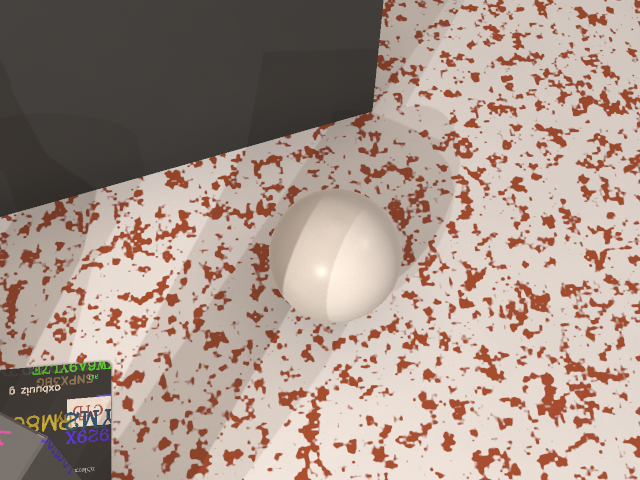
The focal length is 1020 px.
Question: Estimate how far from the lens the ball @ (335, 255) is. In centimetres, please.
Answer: 40.5 centimeters

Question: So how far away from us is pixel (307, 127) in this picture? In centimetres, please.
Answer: 49.5 centimeters

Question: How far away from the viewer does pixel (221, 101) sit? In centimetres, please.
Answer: 45.3 centimeters

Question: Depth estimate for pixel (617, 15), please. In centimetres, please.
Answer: 53.2 centimeters

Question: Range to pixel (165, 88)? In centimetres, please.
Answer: 43.1 centimeters

